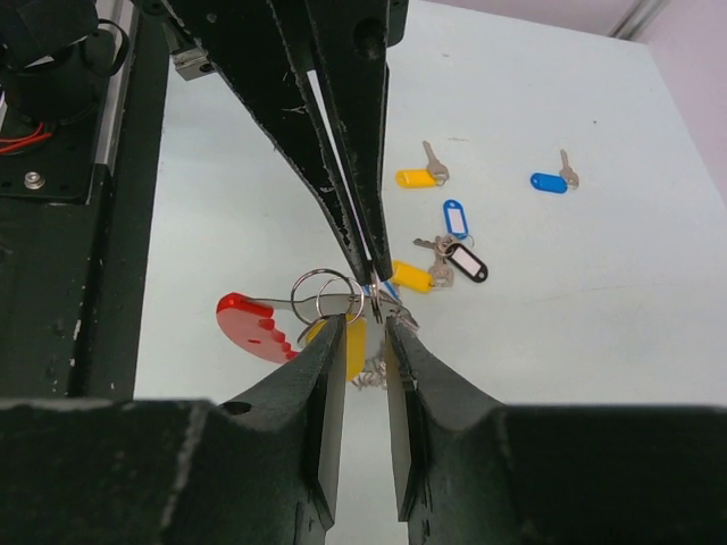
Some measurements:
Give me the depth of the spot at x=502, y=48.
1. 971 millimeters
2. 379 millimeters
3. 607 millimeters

3

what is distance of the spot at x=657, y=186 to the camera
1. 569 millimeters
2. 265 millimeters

1

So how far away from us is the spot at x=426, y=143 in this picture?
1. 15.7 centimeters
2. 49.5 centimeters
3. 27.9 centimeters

2

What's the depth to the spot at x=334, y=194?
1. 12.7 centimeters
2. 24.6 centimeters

1

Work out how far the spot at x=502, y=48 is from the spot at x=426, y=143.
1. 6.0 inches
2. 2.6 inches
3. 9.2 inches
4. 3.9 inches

3

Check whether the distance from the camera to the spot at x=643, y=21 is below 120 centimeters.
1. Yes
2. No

1

